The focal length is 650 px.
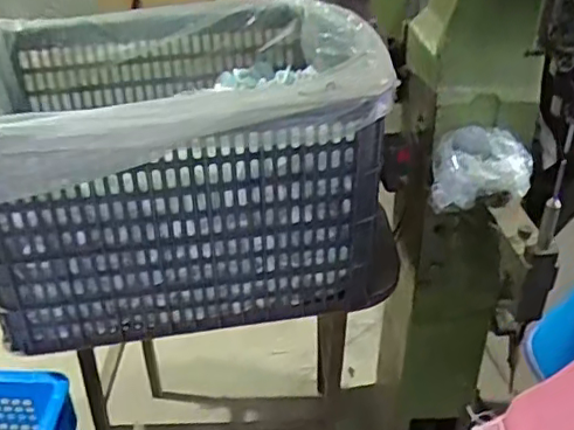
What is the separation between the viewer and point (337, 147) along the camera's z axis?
949mm

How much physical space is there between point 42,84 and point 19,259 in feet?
1.557

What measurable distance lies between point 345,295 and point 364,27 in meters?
0.449

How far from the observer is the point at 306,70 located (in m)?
1.201

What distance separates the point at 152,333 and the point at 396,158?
50.5 cm

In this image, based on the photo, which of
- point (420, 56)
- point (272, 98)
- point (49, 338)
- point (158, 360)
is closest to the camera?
point (272, 98)

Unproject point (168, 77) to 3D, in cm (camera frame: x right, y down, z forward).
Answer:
(-24.7, -28.8, 136.2)

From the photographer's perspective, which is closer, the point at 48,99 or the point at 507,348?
the point at 48,99

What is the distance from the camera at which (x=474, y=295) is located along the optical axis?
1234 millimetres

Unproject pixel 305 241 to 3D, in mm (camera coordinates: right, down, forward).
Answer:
(30, 42, 1042)

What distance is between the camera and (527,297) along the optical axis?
0.837 metres

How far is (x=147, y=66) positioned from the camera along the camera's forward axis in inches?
52.34

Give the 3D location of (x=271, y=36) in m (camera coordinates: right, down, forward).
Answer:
(-0.031, -0.365, 1.338)

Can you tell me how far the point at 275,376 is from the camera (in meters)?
2.066

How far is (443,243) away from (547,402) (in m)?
0.891

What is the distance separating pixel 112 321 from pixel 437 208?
0.554 meters

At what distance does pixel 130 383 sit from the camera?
6.080 ft

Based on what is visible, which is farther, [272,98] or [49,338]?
[49,338]

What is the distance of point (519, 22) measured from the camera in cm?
94.5

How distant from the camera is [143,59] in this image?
1327 mm

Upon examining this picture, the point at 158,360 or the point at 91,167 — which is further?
the point at 158,360

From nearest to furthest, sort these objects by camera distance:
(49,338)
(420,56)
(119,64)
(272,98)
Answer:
1. (272,98)
2. (49,338)
3. (420,56)
4. (119,64)

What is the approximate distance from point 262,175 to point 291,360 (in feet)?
4.021
